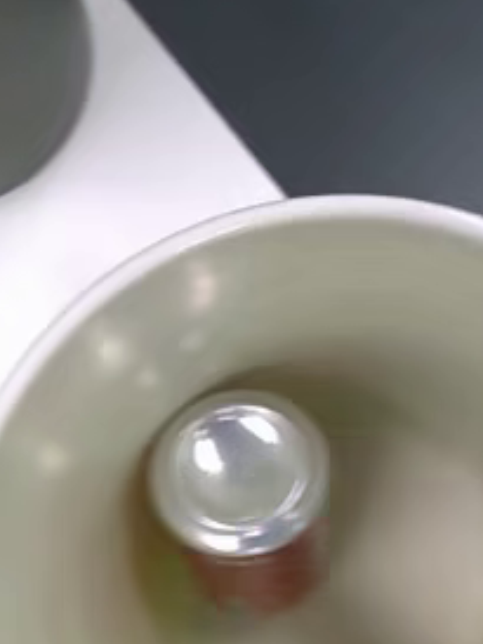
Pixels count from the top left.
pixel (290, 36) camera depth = 55.7cm
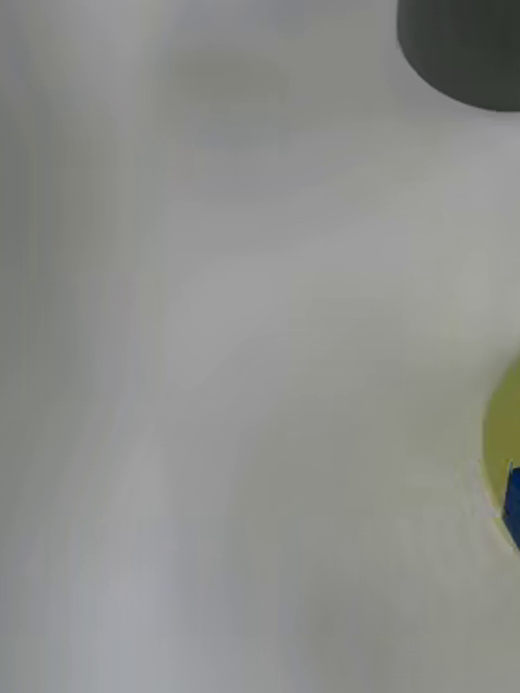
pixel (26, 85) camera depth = 53.6cm
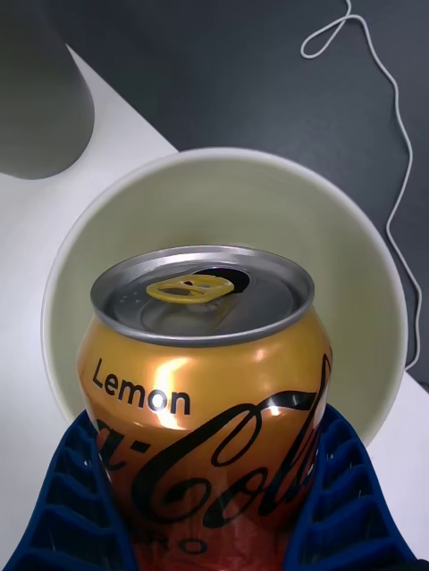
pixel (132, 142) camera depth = 44.9cm
